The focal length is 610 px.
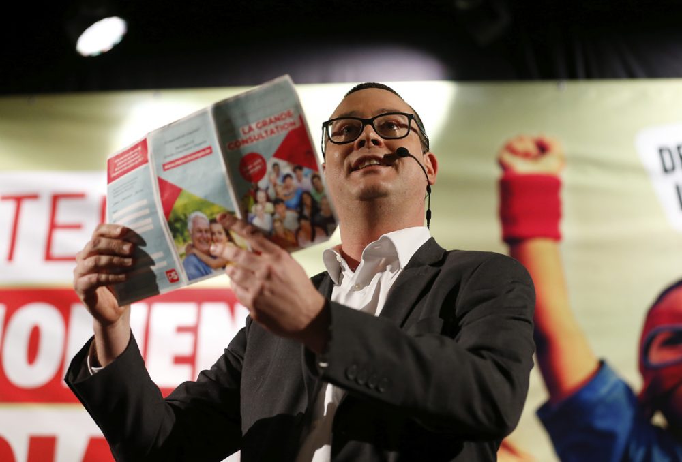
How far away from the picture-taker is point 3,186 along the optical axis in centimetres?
219

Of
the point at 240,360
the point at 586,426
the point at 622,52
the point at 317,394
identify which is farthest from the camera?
the point at 622,52

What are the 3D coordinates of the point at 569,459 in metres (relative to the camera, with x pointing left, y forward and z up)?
(-0.67, 1.78, -0.67)

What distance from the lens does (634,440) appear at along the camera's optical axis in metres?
1.78

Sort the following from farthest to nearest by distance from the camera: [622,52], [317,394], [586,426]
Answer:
1. [622,52]
2. [586,426]
3. [317,394]

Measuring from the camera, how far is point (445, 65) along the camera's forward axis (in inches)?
88.0

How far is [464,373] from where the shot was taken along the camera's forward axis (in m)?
0.78

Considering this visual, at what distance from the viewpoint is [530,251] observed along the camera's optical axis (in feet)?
6.41

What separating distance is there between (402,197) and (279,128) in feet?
1.47

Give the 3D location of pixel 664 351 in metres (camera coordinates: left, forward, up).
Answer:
(-0.98, 1.85, -0.37)

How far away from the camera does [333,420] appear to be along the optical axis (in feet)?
3.01

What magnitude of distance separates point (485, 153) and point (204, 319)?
42.6 inches

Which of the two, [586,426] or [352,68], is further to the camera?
[352,68]

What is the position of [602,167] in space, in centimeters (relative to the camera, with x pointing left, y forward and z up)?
(-87, 203, 21)

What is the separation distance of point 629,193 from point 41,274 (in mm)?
1994

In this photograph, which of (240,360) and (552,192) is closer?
(240,360)

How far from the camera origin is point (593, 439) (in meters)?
1.79

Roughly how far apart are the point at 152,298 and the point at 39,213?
1.76 ft

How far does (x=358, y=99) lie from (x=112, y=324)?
0.68 m

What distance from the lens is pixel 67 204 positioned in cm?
214

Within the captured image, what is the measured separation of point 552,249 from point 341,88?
36.0 inches

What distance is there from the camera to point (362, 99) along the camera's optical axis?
51.8 inches

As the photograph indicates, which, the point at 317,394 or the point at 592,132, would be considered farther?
the point at 592,132
